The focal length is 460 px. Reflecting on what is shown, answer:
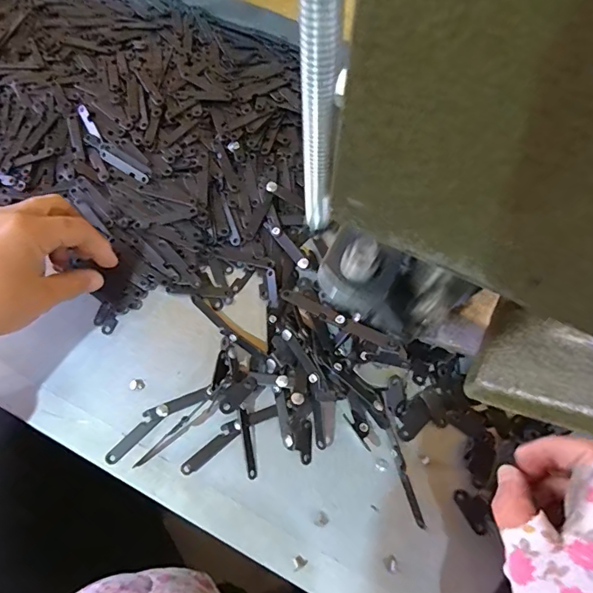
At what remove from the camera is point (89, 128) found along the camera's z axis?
0.402 metres

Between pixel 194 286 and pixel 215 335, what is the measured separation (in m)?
0.042

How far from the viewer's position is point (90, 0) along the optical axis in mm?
461

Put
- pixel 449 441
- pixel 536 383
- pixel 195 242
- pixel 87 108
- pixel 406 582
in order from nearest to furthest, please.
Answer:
pixel 536 383 → pixel 406 582 → pixel 449 441 → pixel 195 242 → pixel 87 108

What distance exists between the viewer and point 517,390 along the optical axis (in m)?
0.155

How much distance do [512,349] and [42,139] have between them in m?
0.409

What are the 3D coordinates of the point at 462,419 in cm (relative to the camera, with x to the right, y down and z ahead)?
(11.6, 8.6, 32.2)

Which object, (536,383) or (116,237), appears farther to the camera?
(116,237)

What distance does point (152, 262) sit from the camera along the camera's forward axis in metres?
0.363

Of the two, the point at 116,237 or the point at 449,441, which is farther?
the point at 116,237

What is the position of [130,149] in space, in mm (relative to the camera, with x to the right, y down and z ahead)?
(-142, -126, 395)

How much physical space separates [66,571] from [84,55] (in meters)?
0.507

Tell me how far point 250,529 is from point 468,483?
0.148 meters

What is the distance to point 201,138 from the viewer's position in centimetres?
39.7

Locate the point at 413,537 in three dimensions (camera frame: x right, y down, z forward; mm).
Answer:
(76, 155, 297)

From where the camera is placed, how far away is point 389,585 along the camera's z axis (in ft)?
0.949

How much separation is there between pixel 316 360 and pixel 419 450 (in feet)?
0.309

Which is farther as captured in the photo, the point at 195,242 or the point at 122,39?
the point at 122,39

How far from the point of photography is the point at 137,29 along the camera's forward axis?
445mm

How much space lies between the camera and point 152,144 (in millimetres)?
394

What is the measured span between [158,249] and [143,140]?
10.4 centimetres

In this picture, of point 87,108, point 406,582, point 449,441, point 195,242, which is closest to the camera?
point 406,582

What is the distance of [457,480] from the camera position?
310 mm
